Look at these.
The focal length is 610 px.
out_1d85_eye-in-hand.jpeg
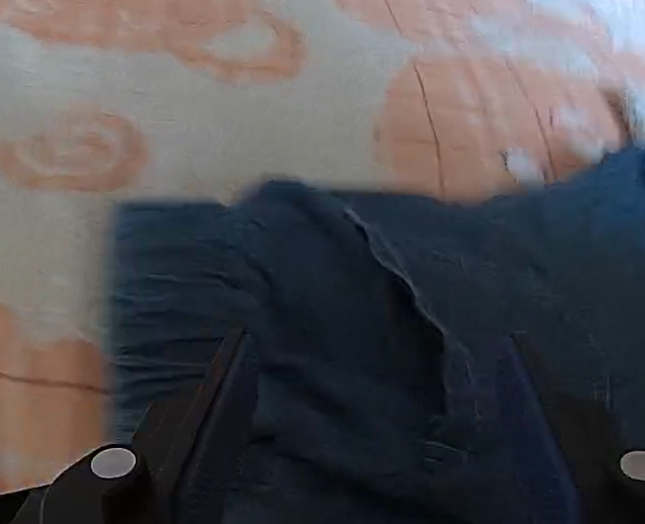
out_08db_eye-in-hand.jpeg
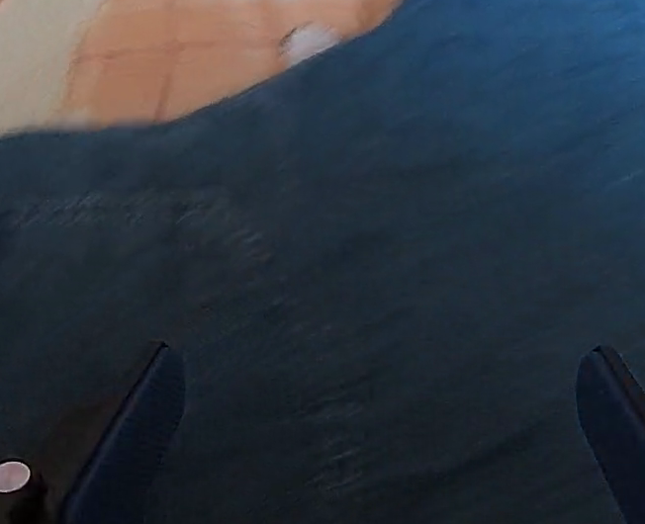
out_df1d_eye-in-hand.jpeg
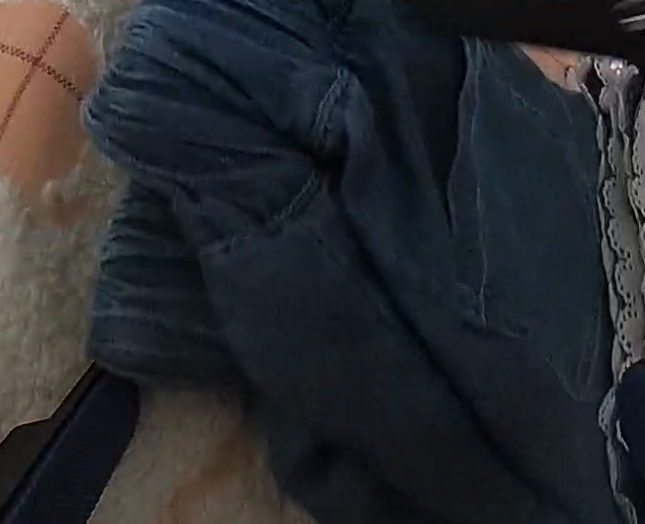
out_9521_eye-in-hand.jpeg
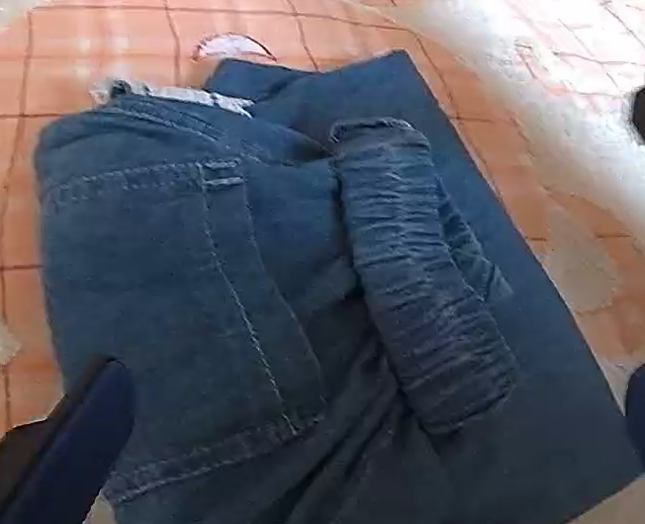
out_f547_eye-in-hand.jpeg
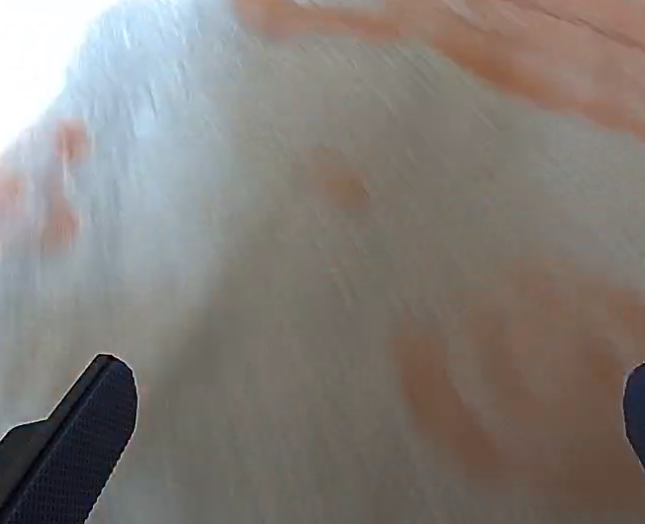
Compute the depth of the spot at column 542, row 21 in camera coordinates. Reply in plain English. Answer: The picture puts the spot at column 542, row 21 at a depth of 18.3 cm.
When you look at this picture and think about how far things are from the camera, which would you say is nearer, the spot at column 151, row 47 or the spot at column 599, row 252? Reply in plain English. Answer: The spot at column 151, row 47 and the spot at column 599, row 252 differ in depth, and the closer of them is the spot at column 599, row 252.
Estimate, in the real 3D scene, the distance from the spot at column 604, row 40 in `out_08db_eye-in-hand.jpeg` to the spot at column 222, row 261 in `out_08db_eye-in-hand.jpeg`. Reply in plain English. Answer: A string stretched from the spot at column 604, row 40 in `out_08db_eye-in-hand.jpeg` to the spot at column 222, row 261 in `out_08db_eye-in-hand.jpeg` would measure 17.1 cm.
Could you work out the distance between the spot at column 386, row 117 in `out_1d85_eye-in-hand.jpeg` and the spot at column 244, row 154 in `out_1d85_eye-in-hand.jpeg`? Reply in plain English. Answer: A string stretched from the spot at column 386, row 117 in `out_1d85_eye-in-hand.jpeg` to the spot at column 244, row 154 in `out_1d85_eye-in-hand.jpeg` would measure 8.8 cm.
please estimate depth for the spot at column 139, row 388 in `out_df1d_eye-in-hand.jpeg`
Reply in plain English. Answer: The z-distance from the camera to the spot at column 139, row 388 in `out_df1d_eye-in-hand.jpeg` is 11.5 cm.
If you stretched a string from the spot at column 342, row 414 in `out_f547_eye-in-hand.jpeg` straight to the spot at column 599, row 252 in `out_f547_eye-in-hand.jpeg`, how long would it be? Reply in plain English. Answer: From the spot at column 342, row 414 in `out_f547_eye-in-hand.jpeg` to the spot at column 599, row 252 in `out_f547_eye-in-hand.jpeg` it is 7.4 cm.
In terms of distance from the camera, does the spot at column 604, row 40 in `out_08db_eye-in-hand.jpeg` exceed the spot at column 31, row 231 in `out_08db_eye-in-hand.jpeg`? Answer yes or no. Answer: Yes.
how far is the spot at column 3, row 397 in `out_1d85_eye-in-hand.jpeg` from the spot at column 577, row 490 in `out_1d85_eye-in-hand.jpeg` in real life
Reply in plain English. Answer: The spot at column 3, row 397 in `out_1d85_eye-in-hand.jpeg` lies at a distance from the spot at column 577, row 490 in `out_1d85_eye-in-hand.jpeg` of about 18.3 cm.
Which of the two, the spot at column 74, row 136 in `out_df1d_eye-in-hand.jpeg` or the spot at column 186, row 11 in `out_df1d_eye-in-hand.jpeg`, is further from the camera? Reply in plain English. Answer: Of the spot at column 74, row 136 in `out_df1d_eye-in-hand.jpeg` and the spot at column 186, row 11 in `out_df1d_eye-in-hand.jpeg`, the more remote from the camera is the spot at column 74, row 136 in `out_df1d_eye-in-hand.jpeg`.
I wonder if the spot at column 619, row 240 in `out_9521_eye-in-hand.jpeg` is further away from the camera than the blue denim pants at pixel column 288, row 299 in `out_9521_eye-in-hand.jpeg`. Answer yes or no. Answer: Yes.
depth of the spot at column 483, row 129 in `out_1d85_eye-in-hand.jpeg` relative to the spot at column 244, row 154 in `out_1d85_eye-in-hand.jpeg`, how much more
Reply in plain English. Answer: The depth offset of the spot at column 483, row 129 in `out_1d85_eye-in-hand.jpeg` relative to the spot at column 244, row 154 in `out_1d85_eye-in-hand.jpeg` is 5.8 cm.
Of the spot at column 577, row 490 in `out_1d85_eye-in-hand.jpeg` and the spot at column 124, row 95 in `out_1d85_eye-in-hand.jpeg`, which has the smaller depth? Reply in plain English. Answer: Between the spot at column 577, row 490 in `out_1d85_eye-in-hand.jpeg` and the spot at column 124, row 95 in `out_1d85_eye-in-hand.jpeg`, the one closer to the camera is the spot at column 577, row 490 in `out_1d85_eye-in-hand.jpeg`.
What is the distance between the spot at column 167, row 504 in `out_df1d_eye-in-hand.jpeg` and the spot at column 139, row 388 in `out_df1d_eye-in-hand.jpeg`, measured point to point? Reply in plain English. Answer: In the real scene, the spot at column 167, row 504 in `out_df1d_eye-in-hand.jpeg` and the spot at column 139, row 388 in `out_df1d_eye-in-hand.jpeg` are separated by 2.4 cm, point to point.
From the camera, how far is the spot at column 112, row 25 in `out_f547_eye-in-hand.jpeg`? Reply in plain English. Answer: The distance between the lens and the spot at column 112, row 25 in `out_f547_eye-in-hand.jpeg` is 19.8 cm.
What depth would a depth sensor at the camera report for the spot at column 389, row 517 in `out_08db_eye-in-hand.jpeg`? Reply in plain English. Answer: The estimated depth of the spot at column 389, row 517 in `out_08db_eye-in-hand.jpeg` from the camera is 12.2 cm.
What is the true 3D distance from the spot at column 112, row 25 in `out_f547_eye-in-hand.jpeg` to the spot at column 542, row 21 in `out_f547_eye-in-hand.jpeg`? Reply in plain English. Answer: The spot at column 542, row 21 in `out_f547_eye-in-hand.jpeg` lies at a distance from the spot at column 112, row 25 in `out_f547_eye-in-hand.jpeg` of about 15.2 cm.
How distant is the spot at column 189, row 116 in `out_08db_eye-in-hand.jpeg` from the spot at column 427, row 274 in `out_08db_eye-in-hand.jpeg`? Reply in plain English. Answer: The real-world distance between the spot at column 427, row 274 in `out_08db_eye-in-hand.jpeg` and the spot at column 189, row 116 in `out_08db_eye-in-hand.jpeg` is approximately 8.2 cm.
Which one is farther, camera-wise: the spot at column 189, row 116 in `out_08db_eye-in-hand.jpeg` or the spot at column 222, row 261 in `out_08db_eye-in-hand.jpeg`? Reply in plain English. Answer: Of the spot at column 189, row 116 in `out_08db_eye-in-hand.jpeg` and the spot at column 222, row 261 in `out_08db_eye-in-hand.jpeg`, the one with the larger depth is the spot at column 189, row 116 in `out_08db_eye-in-hand.jpeg`.
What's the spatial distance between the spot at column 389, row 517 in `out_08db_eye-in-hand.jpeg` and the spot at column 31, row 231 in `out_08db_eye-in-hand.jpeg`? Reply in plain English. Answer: A straight line from the spot at column 389, row 517 in `out_08db_eye-in-hand.jpeg` to the spot at column 31, row 231 in `out_08db_eye-in-hand.jpeg` would be 11.0 cm long.
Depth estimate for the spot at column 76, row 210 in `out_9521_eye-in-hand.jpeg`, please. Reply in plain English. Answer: The distance between the lens and the spot at column 76, row 210 in `out_9521_eye-in-hand.jpeg` is 17.9 cm.
